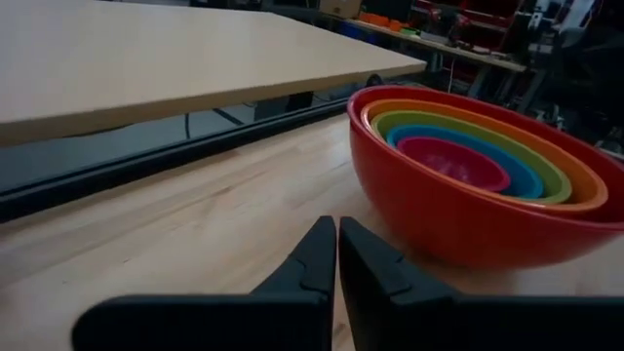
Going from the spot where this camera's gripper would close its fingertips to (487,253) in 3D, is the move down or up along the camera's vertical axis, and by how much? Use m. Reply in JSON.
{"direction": "down", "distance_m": 0.033}

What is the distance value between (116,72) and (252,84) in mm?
195

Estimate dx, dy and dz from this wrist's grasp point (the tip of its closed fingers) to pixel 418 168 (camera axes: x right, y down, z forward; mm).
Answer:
(60, -26, 104)

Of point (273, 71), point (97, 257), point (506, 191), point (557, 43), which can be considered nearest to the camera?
point (97, 257)

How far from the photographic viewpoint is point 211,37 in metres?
0.743

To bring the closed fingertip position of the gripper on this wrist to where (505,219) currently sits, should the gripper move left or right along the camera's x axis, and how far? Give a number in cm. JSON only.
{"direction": "right", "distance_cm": 10.9}

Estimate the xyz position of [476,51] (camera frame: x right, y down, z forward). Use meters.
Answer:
(1.420, -1.119, 2.745)

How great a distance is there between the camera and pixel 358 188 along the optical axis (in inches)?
15.16

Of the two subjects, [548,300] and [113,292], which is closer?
[548,300]

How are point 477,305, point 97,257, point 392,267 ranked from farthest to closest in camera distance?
point 97,257 > point 392,267 > point 477,305

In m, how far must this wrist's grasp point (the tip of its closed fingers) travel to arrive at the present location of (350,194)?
0.264

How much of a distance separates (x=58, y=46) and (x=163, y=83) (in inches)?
8.22

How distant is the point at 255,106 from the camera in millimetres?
531

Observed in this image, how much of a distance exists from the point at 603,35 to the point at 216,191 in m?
0.564

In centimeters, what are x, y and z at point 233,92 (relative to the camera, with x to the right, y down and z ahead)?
(-12.4, -13.3, 48.5)

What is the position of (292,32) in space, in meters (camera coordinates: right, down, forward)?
(-0.069, -0.472, 1.015)

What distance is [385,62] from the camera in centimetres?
88.0

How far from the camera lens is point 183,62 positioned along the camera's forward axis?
0.543m

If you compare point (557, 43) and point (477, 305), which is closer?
point (477, 305)

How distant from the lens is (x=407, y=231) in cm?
25.6

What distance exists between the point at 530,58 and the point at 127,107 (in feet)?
1.985

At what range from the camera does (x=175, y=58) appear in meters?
0.556

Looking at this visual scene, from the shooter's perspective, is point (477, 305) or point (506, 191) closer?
point (477, 305)

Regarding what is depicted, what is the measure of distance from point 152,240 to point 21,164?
191 millimetres

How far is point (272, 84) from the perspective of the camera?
0.542 metres

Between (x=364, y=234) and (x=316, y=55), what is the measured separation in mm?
779

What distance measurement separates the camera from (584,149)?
12.44 inches
